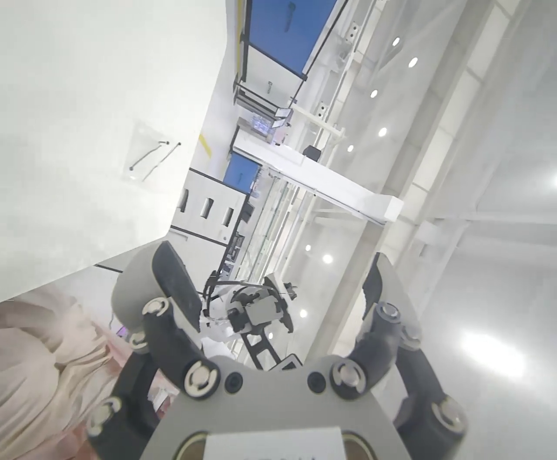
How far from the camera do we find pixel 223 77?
234.4cm

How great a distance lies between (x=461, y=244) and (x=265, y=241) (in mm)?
4283

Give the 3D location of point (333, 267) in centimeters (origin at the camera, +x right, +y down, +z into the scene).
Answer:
(134.5, 58.5, 450.3)

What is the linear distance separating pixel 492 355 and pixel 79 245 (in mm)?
4031

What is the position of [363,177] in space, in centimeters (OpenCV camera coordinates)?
(192.5, -143.0, 429.9)

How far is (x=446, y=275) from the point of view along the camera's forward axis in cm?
317.5

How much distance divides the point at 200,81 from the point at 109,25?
1.032ft

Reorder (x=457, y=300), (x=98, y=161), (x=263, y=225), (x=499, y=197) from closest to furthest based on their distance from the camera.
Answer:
1. (x=98, y=161)
2. (x=499, y=197)
3. (x=457, y=300)
4. (x=263, y=225)

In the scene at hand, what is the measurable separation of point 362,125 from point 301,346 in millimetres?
5536

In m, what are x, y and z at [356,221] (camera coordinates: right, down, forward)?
(1.738, -0.436, 4.218)

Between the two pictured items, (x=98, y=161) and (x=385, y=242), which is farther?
(x=385, y=242)

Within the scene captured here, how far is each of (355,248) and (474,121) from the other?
9.149 feet

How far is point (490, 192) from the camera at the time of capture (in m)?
2.712

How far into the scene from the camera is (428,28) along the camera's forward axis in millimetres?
3542

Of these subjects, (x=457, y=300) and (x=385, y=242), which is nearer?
(x=457, y=300)

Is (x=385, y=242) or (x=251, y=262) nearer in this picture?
(x=385, y=242)

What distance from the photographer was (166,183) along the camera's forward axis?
0.489m

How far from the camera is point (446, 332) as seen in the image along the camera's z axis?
302.9 centimetres

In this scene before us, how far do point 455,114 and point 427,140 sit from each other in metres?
0.510

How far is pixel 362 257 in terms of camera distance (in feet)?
13.202

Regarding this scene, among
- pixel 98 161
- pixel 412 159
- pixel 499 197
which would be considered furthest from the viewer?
pixel 412 159

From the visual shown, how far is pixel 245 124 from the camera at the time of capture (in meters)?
4.055

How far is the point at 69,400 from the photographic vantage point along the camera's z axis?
43.1 centimetres
